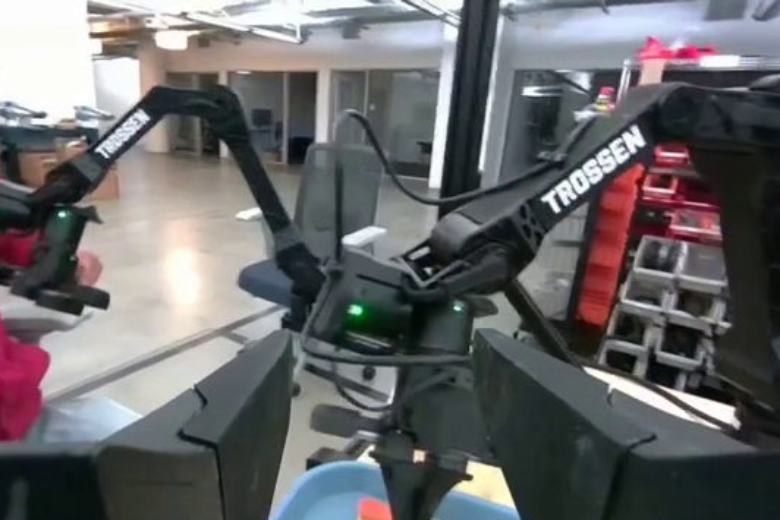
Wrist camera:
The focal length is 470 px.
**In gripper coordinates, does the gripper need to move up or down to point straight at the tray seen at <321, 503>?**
down

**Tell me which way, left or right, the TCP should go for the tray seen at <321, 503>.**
left

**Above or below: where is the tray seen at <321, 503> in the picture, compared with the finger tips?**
below

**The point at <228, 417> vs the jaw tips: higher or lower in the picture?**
lower

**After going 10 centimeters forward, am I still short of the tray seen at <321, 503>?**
yes

